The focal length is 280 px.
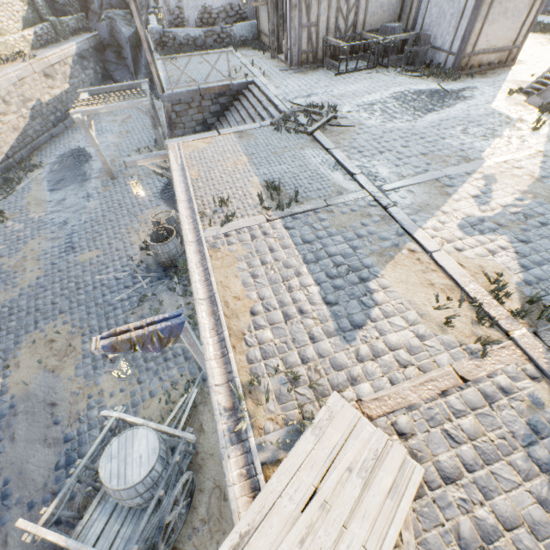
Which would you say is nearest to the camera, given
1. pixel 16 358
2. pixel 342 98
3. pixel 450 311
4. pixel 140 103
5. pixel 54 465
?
pixel 450 311

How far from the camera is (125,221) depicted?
1147 centimetres

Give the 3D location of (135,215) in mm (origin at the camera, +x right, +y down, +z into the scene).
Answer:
(-5903, -2525, 11625)

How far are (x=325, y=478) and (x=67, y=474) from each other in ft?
20.5

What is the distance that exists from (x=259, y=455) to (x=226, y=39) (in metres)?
20.3

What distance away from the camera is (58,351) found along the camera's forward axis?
7.85 meters

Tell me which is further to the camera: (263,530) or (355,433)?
(355,433)

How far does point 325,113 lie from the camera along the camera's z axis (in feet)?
29.4

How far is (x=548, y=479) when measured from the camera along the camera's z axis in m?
2.97

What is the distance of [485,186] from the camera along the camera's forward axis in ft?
20.8

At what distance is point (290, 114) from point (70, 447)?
11069 mm

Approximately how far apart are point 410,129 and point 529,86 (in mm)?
5288

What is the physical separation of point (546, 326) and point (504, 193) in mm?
3476

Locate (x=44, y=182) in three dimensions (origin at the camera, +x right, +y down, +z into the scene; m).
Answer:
(-11.56, -4.63, 13.77)

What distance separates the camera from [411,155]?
24.2 feet

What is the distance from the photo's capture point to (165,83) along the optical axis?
12312 millimetres

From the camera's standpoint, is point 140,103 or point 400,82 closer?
point 400,82

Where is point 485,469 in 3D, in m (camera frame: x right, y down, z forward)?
(2.34, 2.16, 3.05)

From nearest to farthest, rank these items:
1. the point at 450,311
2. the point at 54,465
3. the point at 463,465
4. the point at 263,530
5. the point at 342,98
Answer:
the point at 263,530, the point at 463,465, the point at 450,311, the point at 54,465, the point at 342,98

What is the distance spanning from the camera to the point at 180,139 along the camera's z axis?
8.70 m

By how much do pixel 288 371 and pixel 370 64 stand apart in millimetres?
14074

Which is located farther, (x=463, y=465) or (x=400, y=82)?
(x=400, y=82)

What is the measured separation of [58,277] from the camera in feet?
31.7
